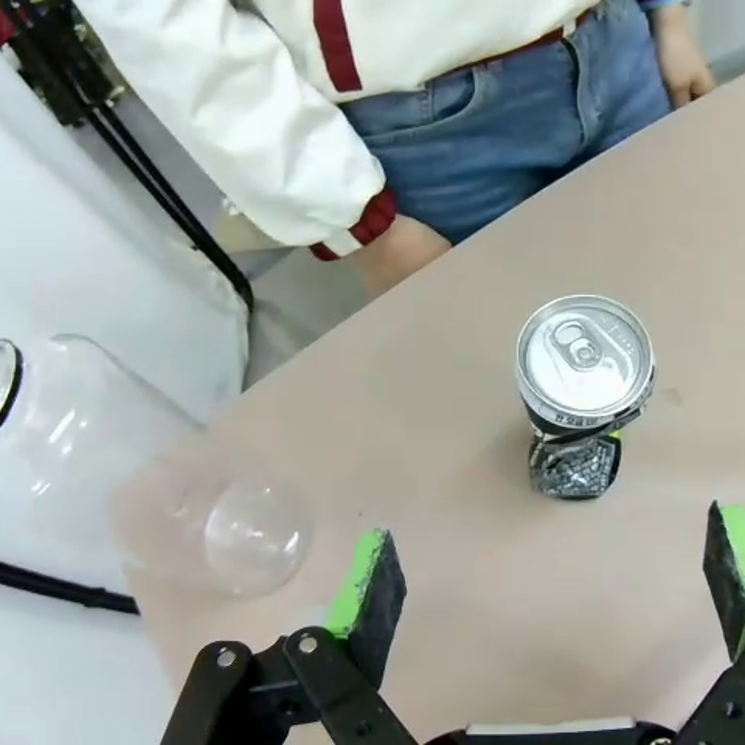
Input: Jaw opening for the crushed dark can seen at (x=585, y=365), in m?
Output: 0.049 m wide.
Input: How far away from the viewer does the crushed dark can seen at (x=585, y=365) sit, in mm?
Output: Roughly 215 mm from the viewpoint.
